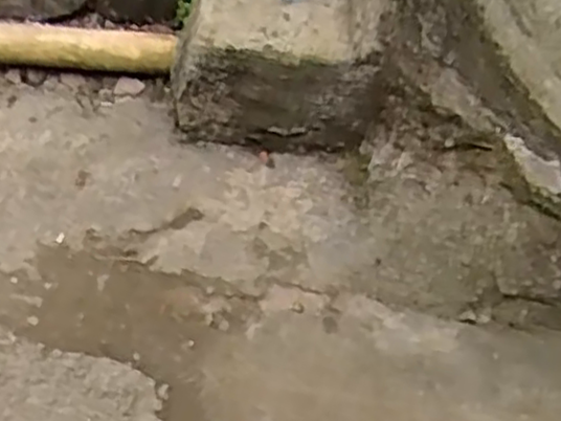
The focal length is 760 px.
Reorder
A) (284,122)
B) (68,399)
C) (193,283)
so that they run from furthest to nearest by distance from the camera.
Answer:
(284,122), (193,283), (68,399)

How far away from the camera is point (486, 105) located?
1783 millimetres

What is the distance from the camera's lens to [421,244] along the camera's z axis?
1768 mm

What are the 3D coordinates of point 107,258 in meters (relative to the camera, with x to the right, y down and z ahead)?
(-0.411, 0.113, 1.768)

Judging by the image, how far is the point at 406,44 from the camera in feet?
5.92

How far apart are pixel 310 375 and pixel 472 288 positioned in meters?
0.43

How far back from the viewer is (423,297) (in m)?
1.75

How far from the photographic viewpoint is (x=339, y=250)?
1.79 meters

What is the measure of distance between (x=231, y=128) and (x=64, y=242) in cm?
50.9

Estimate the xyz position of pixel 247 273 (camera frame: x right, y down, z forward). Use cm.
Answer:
(-7.8, 14.8, 176.8)

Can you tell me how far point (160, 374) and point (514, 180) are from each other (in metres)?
0.92

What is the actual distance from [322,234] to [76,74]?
2.740ft

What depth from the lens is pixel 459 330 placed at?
5.696ft

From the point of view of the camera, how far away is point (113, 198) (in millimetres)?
1857

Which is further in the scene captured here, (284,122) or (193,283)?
(284,122)

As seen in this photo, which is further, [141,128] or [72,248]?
[141,128]

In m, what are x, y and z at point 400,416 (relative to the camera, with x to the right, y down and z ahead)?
(0.249, 0.431, 1.610)

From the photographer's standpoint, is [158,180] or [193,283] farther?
[158,180]

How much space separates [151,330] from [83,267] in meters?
0.24

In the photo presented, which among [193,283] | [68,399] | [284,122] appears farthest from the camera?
[284,122]

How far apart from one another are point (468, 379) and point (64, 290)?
3.027ft

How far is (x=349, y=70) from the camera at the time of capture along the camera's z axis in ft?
5.96

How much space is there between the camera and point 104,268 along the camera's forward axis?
1756 millimetres
